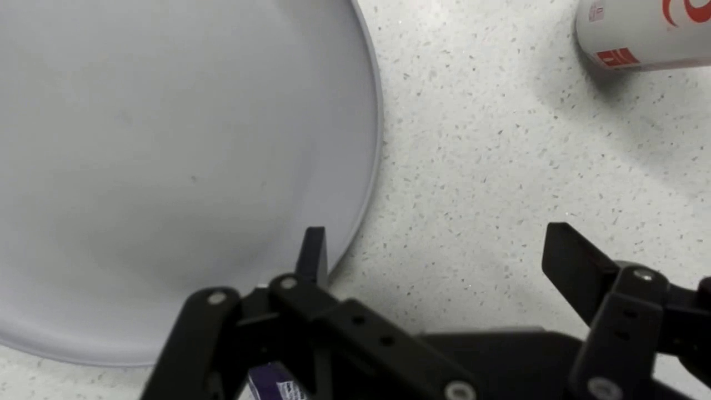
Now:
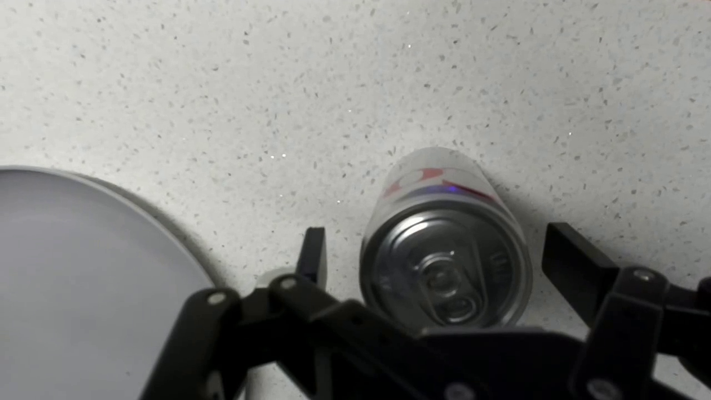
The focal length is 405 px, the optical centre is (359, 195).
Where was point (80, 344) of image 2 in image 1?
[131, 126]
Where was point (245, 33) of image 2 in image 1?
out of view
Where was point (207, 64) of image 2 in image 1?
out of view
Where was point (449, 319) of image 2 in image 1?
out of view
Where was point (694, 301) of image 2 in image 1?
on the gripper
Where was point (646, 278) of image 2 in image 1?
on the gripper
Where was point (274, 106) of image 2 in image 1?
out of view
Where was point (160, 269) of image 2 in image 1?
[293, 38]
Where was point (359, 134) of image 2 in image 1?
out of view
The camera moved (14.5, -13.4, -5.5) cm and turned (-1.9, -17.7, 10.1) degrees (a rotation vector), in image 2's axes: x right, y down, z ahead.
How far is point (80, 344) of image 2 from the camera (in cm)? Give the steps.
Same point in image 1: (131, 126)
Lens distortion: small
With the camera's turn undone = (131, 126) rotated by (1.9, 17.7, -10.1) degrees = (266, 147)
Parallax in y = 147 - 344 = -197 px
Pixels from centre = 147 - 195 = -48 px
Depth = (focal length * move down - pixels from centre * move ahead) / parallax = (405 * (-13.4) - (-48) * (-5.5)) / (-197) = (-5427 - 264) / (-197) = -5691 / (-197) = 28.9 cm
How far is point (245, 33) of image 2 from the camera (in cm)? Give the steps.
Same point in image 1: out of view, so can't triangulate
Depth by eye ~ 22.0 cm
